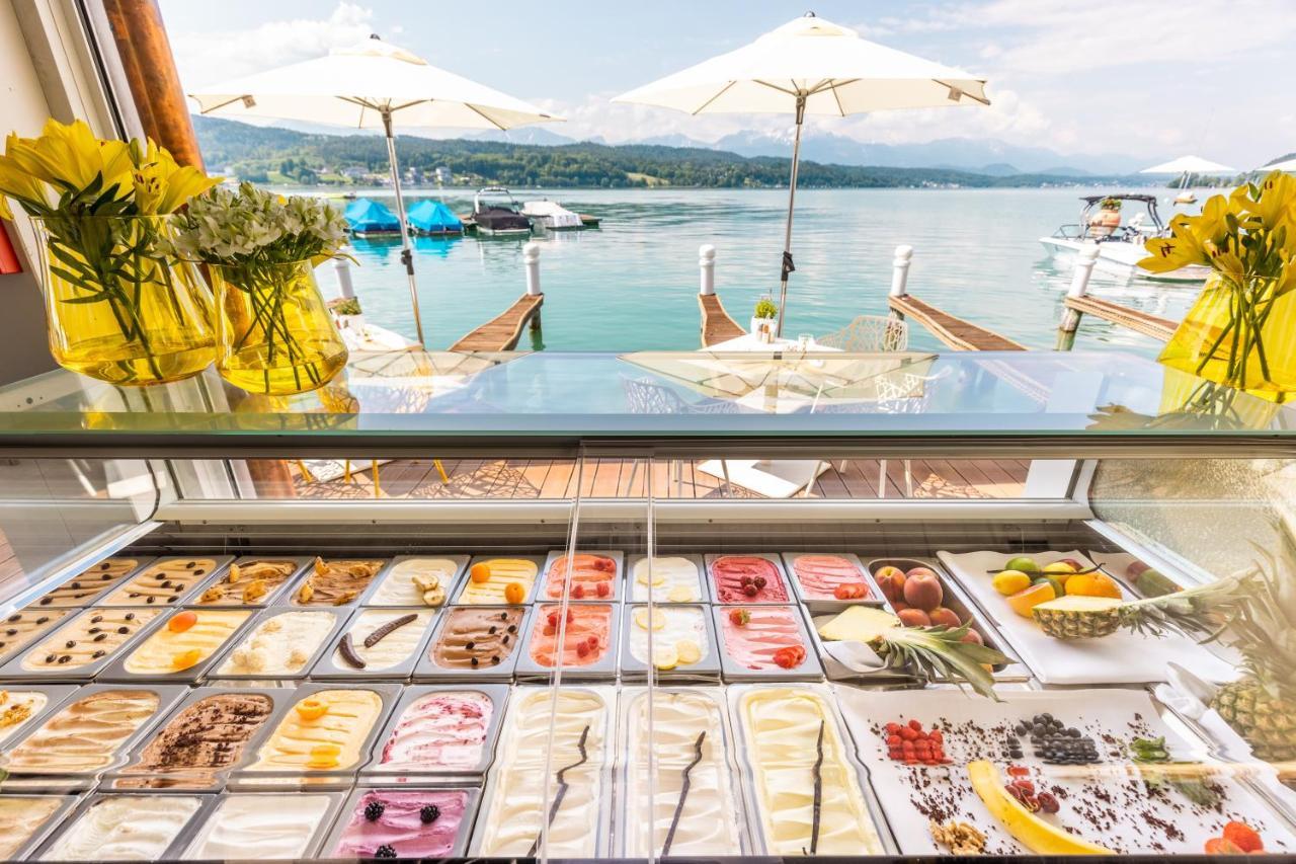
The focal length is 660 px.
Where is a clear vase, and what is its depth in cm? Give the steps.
Position in the image: (122, 301)
Edges: (37, 218), (197, 373)
Size in pixels = sqrt((197 - 37)^2 + (373 - 218)^2) = 223 px
True size: about 35.9 cm
Distance = focal length * true size / size in pixels = 660 * 35.9 / 223 = 106.3 cm
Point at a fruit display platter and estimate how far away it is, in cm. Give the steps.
Position in the image: (1074, 652)
Edges: (938, 557), (1230, 679)
Size in pixels = sqrt((1230 - 938)^2 + (679 - 557)^2) = 316 px
True size: about 59.0 cm
Distance = focal length * true size / size in pixels = 660 * 59.0 / 316 = 123.2 cm
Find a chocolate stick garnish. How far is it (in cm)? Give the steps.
Position in the image: (563, 786)
Edges: (531, 856), (588, 724)
Size in pixels = sqrt((588 - 531)^2 + (856 - 724)^2) = 144 px
True size: about 20.2 cm
Distance = focal length * true size / size in pixels = 660 * 20.2 / 144 = 92.6 cm
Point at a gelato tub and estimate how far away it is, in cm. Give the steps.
Position in the image: (560, 781)
Edges: (525, 855), (578, 688)
Size in pixels = sqrt((578 - 525)^2 + (855 - 688)^2) = 175 px
True size: about 26.6 cm
Distance = focal length * true size / size in pixels = 660 * 26.6 / 175 = 100.3 cm
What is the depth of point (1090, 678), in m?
1.17
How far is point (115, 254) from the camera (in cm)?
102.2
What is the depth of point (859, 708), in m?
1.15
